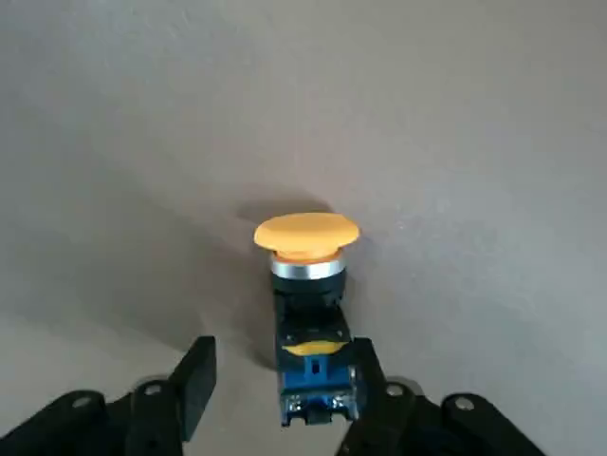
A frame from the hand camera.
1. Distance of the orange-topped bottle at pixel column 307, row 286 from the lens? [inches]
5.0
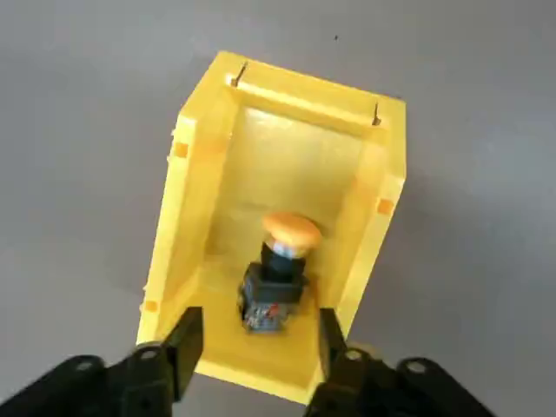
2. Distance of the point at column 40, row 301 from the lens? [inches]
10.9
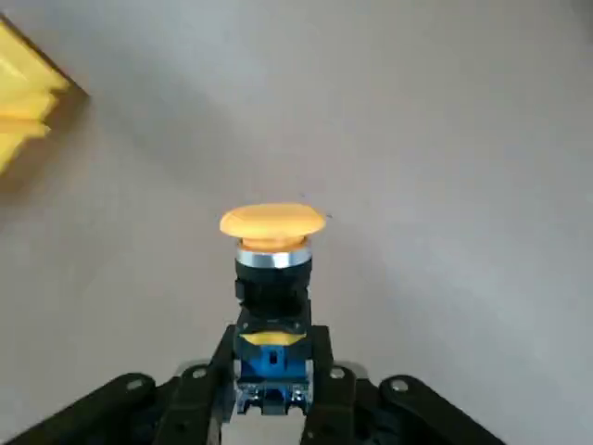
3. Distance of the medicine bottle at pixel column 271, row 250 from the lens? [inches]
5.0
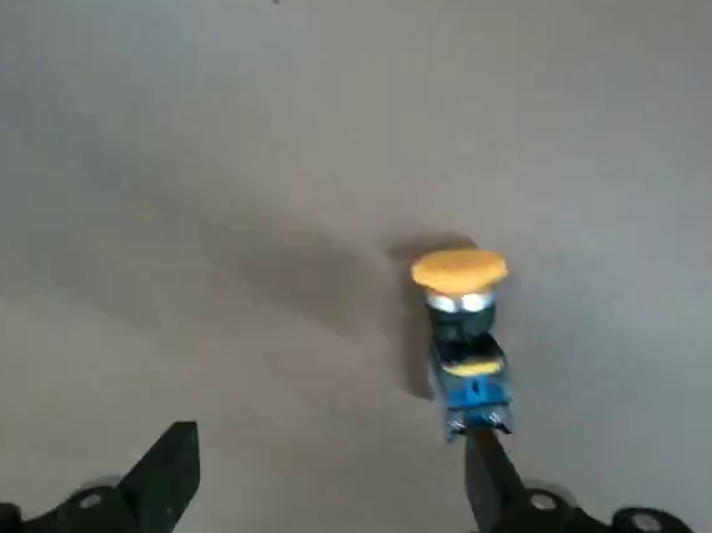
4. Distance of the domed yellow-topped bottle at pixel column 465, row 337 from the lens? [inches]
8.1
